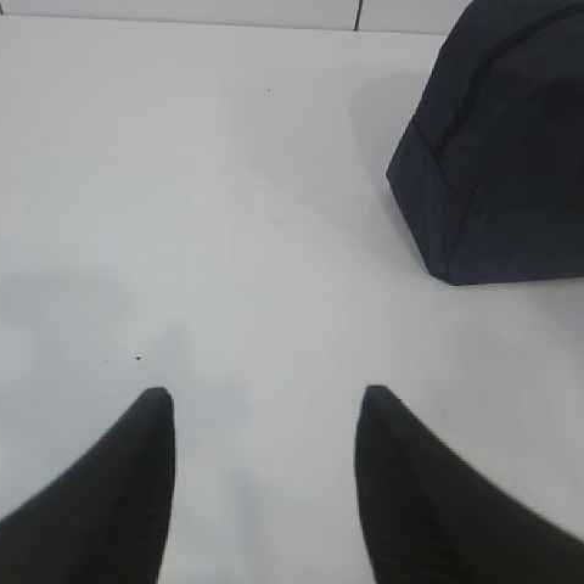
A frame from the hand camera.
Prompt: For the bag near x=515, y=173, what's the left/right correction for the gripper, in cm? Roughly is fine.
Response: 17 right

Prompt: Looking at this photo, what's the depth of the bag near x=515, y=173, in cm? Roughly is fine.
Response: 40

